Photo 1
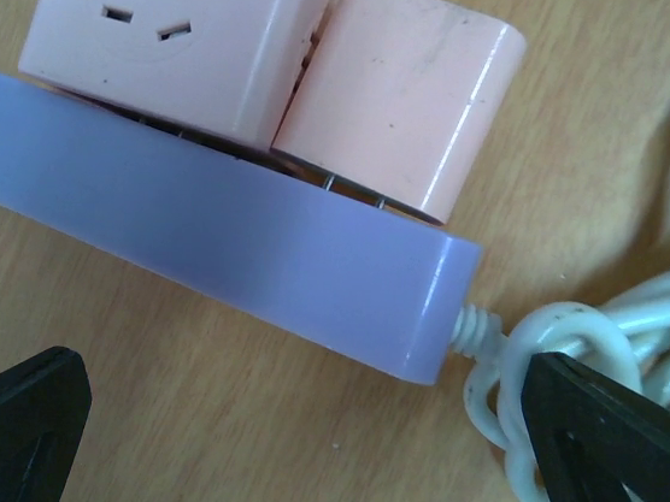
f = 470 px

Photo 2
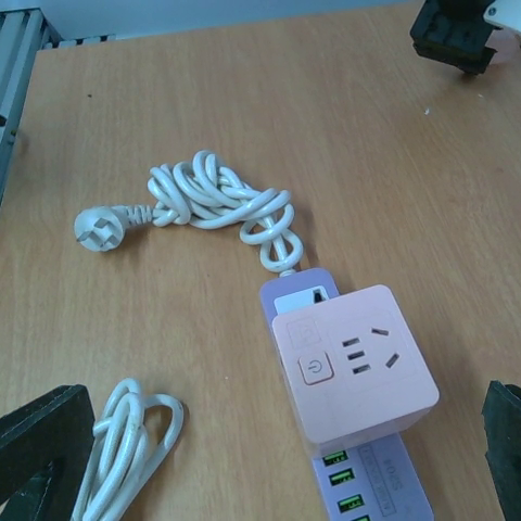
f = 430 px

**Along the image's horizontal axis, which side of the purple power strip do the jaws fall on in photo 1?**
Right

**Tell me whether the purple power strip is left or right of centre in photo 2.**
Right

